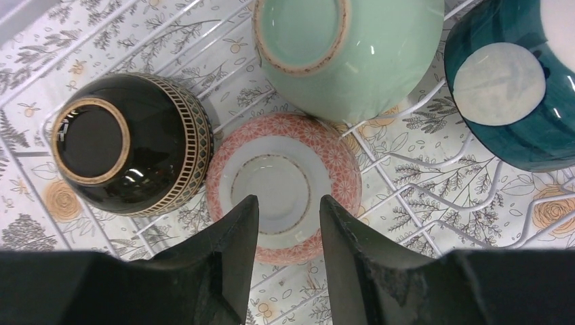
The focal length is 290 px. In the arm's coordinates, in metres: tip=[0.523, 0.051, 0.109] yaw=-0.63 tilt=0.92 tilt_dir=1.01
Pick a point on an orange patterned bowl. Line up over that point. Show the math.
Orange patterned bowl: at (284, 160)
Going straight down, the gripper lands at: (292, 199)
Gap right in the image ≈ -0.004 m
Gap up in the image ≈ 0.022 m
Image right, in the arm's axes = (cos(yaw), sin(yaw)) = (cos(-0.63), sin(-0.63)) = (0.808, -0.589)
Image up, in the arm's axes = (-sin(yaw), cos(yaw)) = (0.589, 0.808)
Move = gap right × image right + gap up × image up = -0.004 × (0.808, -0.589) + 0.022 × (0.589, 0.808) = (0.010, 0.020) m
New position = tip + move = (0.523, 0.051) + (0.010, 0.020) = (0.533, 0.071) m
Distance to move = √(0.010² + 0.020²) = 0.022 m
Already lined up (within 0.02 m)? 0.022 ≥ 0.02, so no
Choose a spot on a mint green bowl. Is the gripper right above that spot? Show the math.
Mint green bowl: at (346, 50)
Going straight down, the gripper lands at: (292, 199)
Gap right in the image ≈ 0.029 m
Gap up in the image ≈ 0.073 m
Image right, in the arm's axes = (cos(yaw), sin(yaw)) = (cos(-0.63), sin(-0.63)) = (0.808, -0.589)
Image up, in the arm's axes = (-sin(yaw), cos(yaw)) = (0.589, 0.808)
Move = gap right × image right + gap up × image up = 0.029 × (0.808, -0.589) + 0.073 × (0.589, 0.808) = (0.066, 0.042) m
New position = tip + move = (0.523, 0.051) + (0.066, 0.042) = (0.589, 0.093) m
Distance to move = √(0.066² + 0.042²) = 0.078 m
Lined up (within 0.02 m)? 0.078 ≥ 0.02, so no
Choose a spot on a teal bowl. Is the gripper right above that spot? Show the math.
Teal bowl: at (510, 47)
Going straight down, the gripper lands at: (292, 199)
Gap right in the image ≈ 0.107 m
Gap up in the image ≈ 0.073 m
Image right, in the arm's axes = (cos(yaw), sin(yaw)) = (cos(-0.63), sin(-0.63)) = (0.808, -0.589)
Image up, in the arm's axes = (-sin(yaw), cos(yaw)) = (0.589, 0.808)
Move = gap right × image right + gap up × image up = 0.107 × (0.808, -0.589) + 0.073 × (0.589, 0.808) = (0.129, -0.004) m
New position = tip + move = (0.523, 0.051) + (0.129, -0.004) = (0.652, 0.047) m
Distance to move = √(0.129² + (-0.004)²) = 0.129 m
Lined up (within 0.02 m)? 0.129 ≥ 0.02, so no
